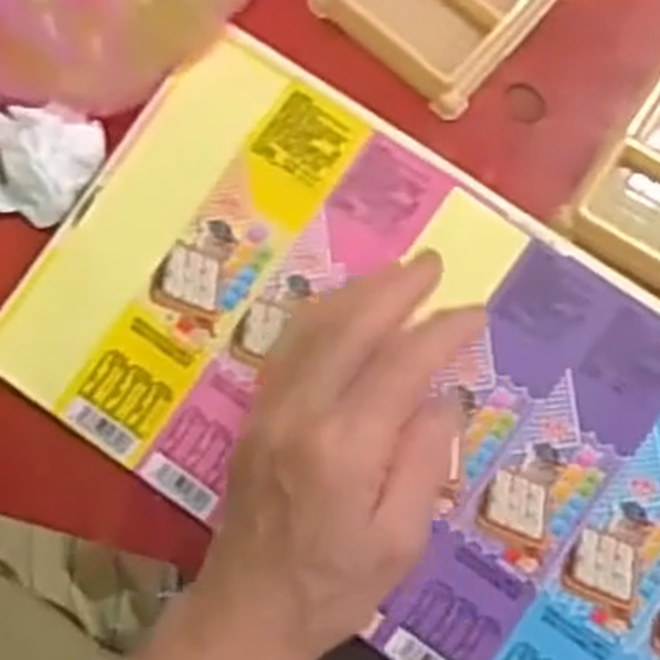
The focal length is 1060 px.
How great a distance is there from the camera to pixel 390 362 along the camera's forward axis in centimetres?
34.1

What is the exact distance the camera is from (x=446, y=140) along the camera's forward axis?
0.44m

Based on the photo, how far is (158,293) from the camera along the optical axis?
1.454ft

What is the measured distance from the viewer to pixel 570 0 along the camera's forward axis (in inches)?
17.59

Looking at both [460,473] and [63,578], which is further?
[63,578]

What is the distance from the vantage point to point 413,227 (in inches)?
16.92

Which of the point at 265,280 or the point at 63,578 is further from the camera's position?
the point at 63,578

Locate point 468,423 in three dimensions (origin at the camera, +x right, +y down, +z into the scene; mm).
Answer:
(55, 37, 420)

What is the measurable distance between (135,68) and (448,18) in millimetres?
130

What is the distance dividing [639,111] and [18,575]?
65.1 centimetres

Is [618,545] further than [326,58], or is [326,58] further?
[326,58]

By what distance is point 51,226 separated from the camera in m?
0.46

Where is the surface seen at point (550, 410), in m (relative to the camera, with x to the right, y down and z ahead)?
(0.088, 0.032, 0.417)

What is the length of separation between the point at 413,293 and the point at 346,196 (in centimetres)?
8.1

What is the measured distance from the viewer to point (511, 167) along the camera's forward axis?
17.25 inches

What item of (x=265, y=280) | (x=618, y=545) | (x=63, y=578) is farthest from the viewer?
(x=63, y=578)

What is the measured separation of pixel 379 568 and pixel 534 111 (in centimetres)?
20.9

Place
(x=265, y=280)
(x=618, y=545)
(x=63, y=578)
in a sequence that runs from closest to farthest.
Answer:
(x=618, y=545), (x=265, y=280), (x=63, y=578)

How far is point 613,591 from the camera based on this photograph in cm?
39.6

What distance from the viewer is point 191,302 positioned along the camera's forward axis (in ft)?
1.45

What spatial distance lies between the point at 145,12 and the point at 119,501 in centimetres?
19.7

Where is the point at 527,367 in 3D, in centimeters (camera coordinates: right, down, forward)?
(7.9, 1.5, 42.2)
